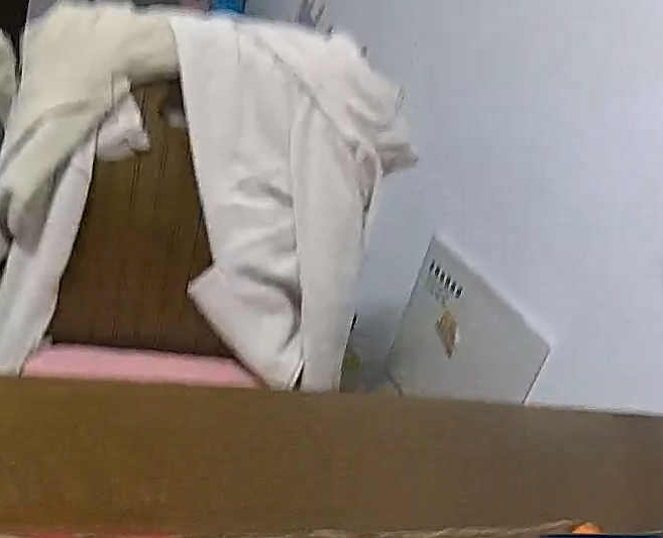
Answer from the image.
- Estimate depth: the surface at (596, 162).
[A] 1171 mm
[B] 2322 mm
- A
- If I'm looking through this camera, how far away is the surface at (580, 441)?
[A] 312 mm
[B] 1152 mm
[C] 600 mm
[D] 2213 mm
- C
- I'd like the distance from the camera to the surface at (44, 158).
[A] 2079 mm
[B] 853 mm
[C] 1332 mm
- B
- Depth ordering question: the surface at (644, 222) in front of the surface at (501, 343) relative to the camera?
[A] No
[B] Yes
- B
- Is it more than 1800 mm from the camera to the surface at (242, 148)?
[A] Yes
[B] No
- B
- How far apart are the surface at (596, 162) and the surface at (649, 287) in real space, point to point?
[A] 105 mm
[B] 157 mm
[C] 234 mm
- C
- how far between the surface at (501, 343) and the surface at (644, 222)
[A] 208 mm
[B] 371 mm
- B
